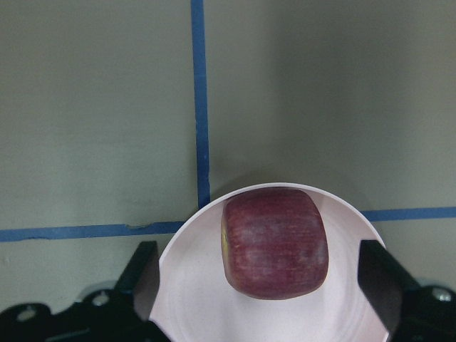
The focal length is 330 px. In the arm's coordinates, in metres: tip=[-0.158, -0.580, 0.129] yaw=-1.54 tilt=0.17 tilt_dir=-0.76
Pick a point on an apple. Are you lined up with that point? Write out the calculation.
Apple: pixel (274, 245)
Where the gripper would land: (244, 225)
Gap right in the image ≈ 0.017 m
Gap up in the image ≈ -0.011 m
Image right, in the arm's axes = (cos(yaw), sin(yaw)) = (cos(-1.54), sin(-1.54)) = (0.031, -1.000)
Image up, in the arm's axes = (-sin(yaw), cos(yaw)) = (1.000, 0.031)
Move = gap right * image right + gap up * image up = 0.017 * (0.031, -1.000) + (-0.011) * (1.000, 0.031) = (-0.010, -0.017) m
Goal = tip + move = (-0.158, -0.580) + (-0.010, -0.017) = (-0.168, -0.597) m
Distance to move = sqrt((-0.010)^2 + (-0.017)^2) = 0.01972 m
Lined up (within 0.02 m)? 0.01972 < 0.02, so yes
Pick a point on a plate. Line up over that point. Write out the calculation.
Plate: pixel (198, 308)
Where the gripper would land: (244, 225)
Gap right in the image ≈ -0.031 m
Gap up in the image ≈ -0.086 m
Image right, in the arm's axes = (cos(yaw), sin(yaw)) = (cos(-1.54), sin(-1.54)) = (0.031, -1.000)
Image up, in the arm's axes = (-sin(yaw), cos(yaw)) = (1.000, 0.031)
Move = gap right * image right + gap up * image up = -0.031 * (0.031, -1.000) + (-0.086) * (1.000, 0.031) = (-0.087, 0.028) m
Goal = tip + move = (-0.158, -0.580) + (-0.087, 0.028) = (-0.245, -0.552) m
Distance to move = sqrt((-0.087)^2 + 0.028^2) = 0.091 m
Already lined up (within 0.02 m)? 0.091 >= 0.02, so no
